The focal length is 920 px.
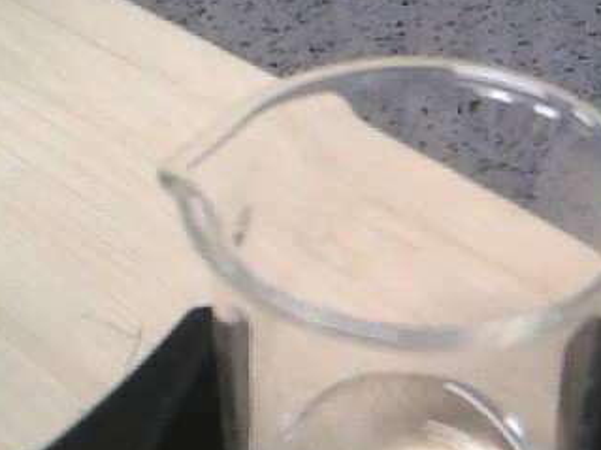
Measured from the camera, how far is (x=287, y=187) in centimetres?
12.0

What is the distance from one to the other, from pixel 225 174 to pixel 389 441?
0.048m

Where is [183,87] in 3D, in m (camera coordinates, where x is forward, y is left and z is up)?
(0.213, 0.026, 0.031)

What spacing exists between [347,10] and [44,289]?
0.124 metres

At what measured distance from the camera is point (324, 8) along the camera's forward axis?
261 millimetres

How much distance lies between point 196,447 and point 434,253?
0.121 ft

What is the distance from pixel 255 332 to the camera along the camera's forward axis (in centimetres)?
7.8

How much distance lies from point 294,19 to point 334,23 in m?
0.011

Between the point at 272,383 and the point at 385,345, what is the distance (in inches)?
0.58

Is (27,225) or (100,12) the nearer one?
(27,225)

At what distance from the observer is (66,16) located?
0.233 m

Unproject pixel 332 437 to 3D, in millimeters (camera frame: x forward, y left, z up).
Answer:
(82, -3, -18)

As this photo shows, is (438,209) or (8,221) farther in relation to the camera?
(8,221)

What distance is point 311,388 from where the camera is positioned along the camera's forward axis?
79 mm

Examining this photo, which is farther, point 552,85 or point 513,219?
point 552,85

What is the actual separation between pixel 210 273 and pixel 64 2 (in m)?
0.098

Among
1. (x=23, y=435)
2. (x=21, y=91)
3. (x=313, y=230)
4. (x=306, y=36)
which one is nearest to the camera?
(x=313, y=230)

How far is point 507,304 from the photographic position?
112 millimetres

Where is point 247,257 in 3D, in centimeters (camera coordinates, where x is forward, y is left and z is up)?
(11.4, 0.6, -0.4)

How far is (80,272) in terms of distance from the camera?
0.590ft

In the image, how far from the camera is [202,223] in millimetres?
115

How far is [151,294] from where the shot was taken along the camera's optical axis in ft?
0.572

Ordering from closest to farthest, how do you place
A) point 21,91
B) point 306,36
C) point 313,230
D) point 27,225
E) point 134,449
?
point 134,449 → point 313,230 → point 27,225 → point 21,91 → point 306,36
